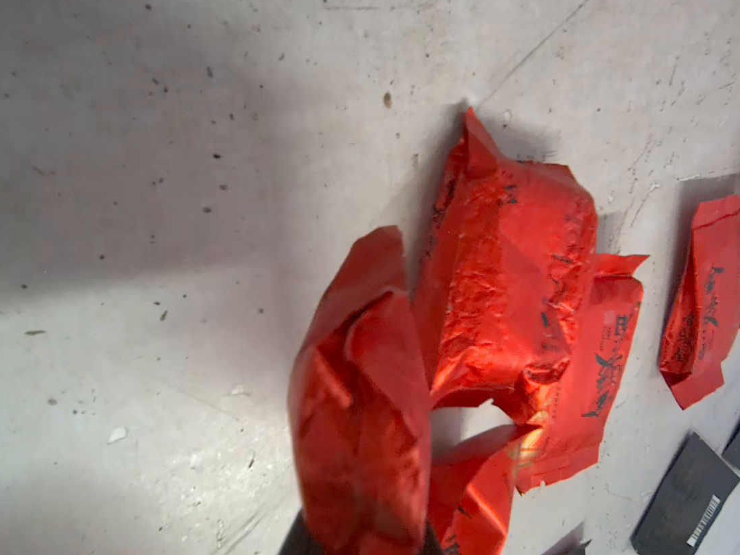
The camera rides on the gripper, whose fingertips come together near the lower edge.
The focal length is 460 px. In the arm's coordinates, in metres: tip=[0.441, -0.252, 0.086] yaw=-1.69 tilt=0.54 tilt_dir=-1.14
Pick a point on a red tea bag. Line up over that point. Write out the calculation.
Red tea bag: pixel (701, 328)
Spot straight below the gripper: (280, 402)
Offset right in the image ≈ 0.219 m
Offset up in the image ≈ -0.005 m, ignoring height (the point only appears above the landing spot because of the viewpoint)
Image right, in the arm's axes = (cos(yaw), sin(yaw)) = (cos(-1.69), sin(-1.69)) = (-0.119, -0.993)
Image up, in the arm's axes = (-sin(yaw), cos(yaw)) = (0.993, -0.119)
Move = offset right × image right + offset up × image up = 0.219 × (-0.119, -0.993) + (-0.005) × (0.993, -0.119) = (-0.031, -0.217) m
Target = tip + move = (0.441, -0.252) + (-0.031, -0.217) = (0.410, -0.469) m
Length of the move = √((-0.031)² + (-0.217)²) = 0.219 m
Already lined up (within 0.02 m)? 0.219 ≥ 0.02, so no
